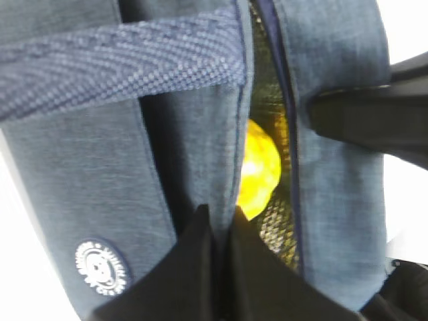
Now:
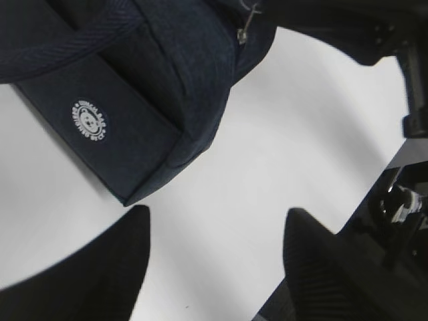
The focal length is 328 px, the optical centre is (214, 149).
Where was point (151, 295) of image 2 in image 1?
out of view
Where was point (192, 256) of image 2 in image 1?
out of view
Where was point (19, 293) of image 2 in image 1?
on the gripper
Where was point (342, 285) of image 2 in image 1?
on the gripper
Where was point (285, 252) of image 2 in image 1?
on the gripper
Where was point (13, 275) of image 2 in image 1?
out of view
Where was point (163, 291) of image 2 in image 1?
out of view
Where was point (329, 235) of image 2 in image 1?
on the gripper
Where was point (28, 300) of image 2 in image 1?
on the gripper
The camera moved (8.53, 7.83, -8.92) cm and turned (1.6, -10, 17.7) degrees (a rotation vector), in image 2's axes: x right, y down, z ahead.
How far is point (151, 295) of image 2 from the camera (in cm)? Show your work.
Same point in image 1: out of view, so can't triangulate
Depth: about 35.6 cm
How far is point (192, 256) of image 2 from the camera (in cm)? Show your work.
Same point in image 1: out of view, so can't triangulate
Depth: about 38.5 cm
